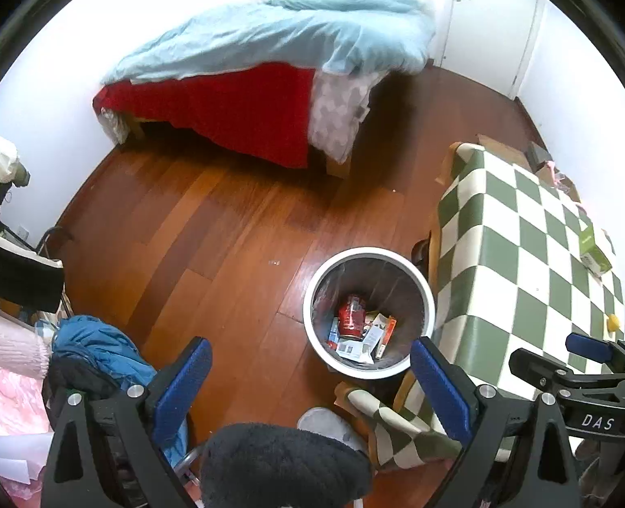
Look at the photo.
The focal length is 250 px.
If you measured straight from the checkered table near x=507, y=275 to the white round trash bin near x=422, y=287 with a ruler, what would you get? Roughly is fine. Say it as you would aloud.
=> Eighteen centimetres.
Guess how far the red can near x=352, y=317 is from the lens. Roughly is fine. Say it as you would aloud.
=> Fifty-eight centimetres.
Which is the far one, the white round trash bin near x=422, y=287 or the bed near x=275, y=68?
=> The bed.
Does the checkered table near x=507, y=275 or the grey slipper near x=324, y=422 sit farther from the camera?
=> The grey slipper.
